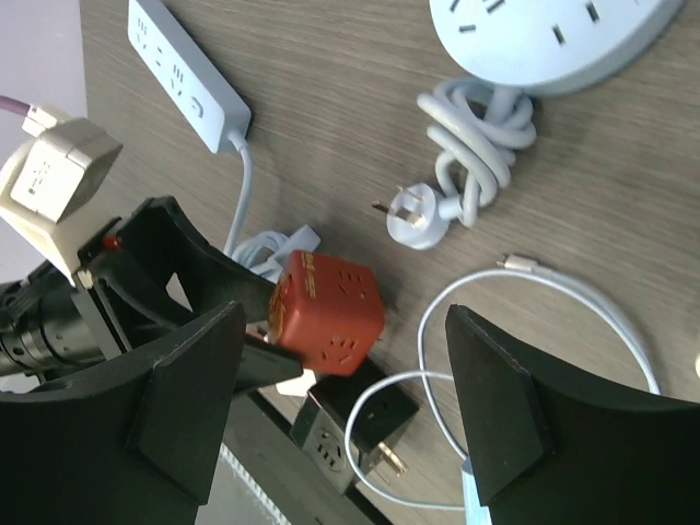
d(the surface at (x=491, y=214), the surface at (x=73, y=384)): 212 mm.
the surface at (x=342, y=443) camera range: 275 mm.
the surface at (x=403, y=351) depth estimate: 302 mm.
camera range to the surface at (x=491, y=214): 238 mm.
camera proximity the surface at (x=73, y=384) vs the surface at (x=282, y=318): The surface at (x=73, y=384).
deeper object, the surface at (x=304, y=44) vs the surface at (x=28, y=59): The surface at (x=28, y=59).
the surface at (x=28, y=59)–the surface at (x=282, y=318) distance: 561 mm.
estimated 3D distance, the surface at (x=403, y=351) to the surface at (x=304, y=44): 227 mm.
